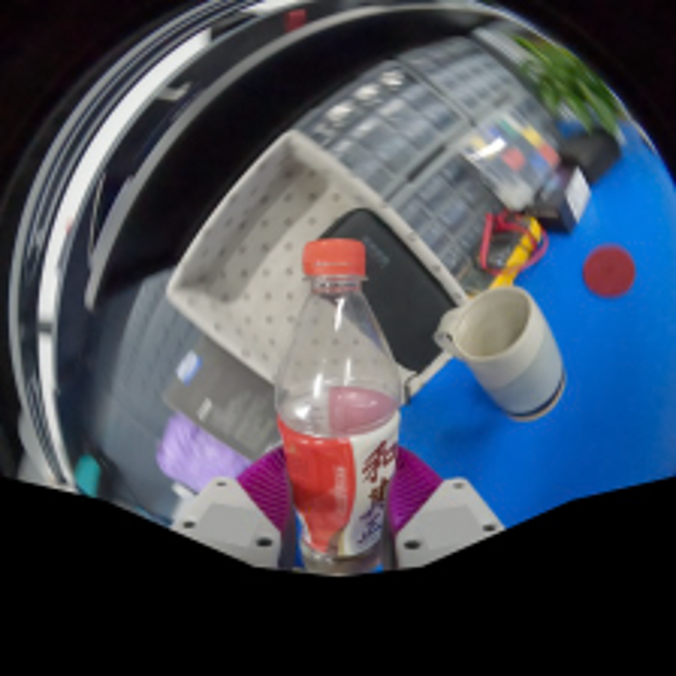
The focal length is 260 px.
Q: the depth at the pale slotted crate near (267, 248), in centimetres?
A: Its depth is about 33.3 cm.
Q: At which pixel can you see the white mug, and how far away, in centimetres?
A: (508, 351), 14.8 cm
